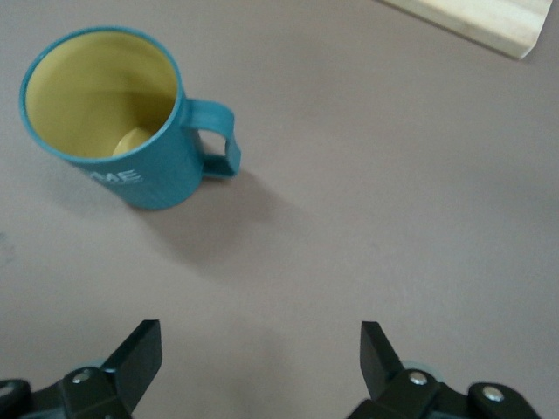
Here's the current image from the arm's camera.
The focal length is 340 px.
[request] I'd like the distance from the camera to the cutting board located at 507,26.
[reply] 298 mm
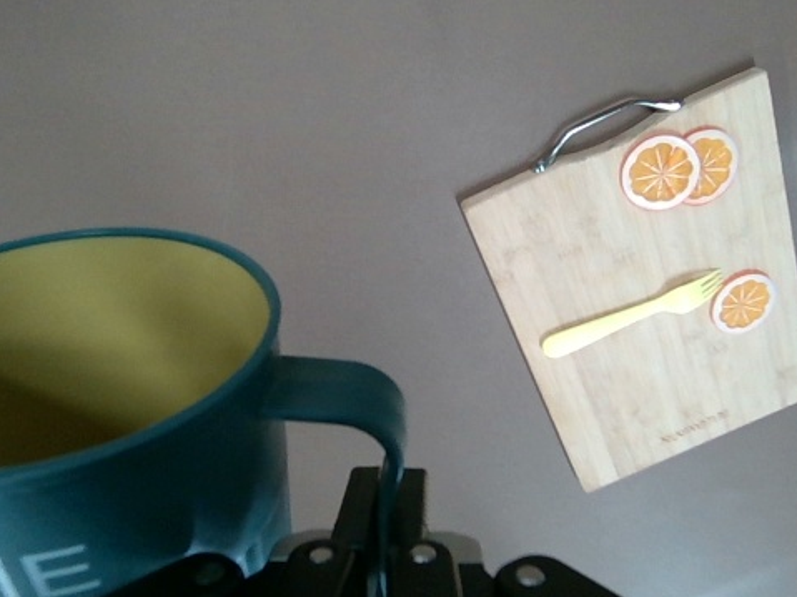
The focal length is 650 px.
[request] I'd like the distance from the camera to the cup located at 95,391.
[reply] 166 mm
